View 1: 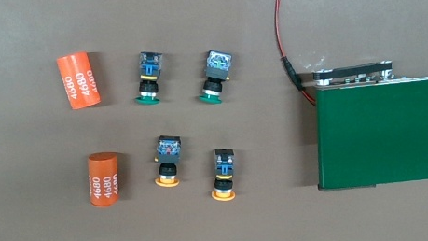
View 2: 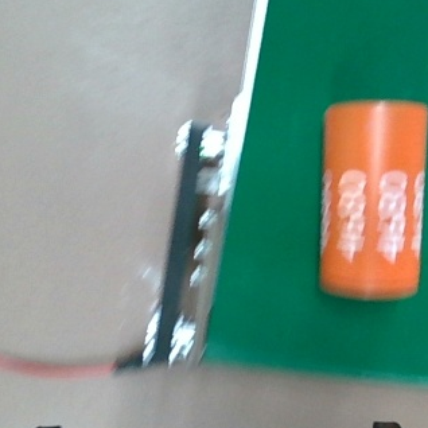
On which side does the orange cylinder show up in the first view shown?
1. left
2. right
1
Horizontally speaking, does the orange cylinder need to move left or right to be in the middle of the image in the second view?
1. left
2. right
1
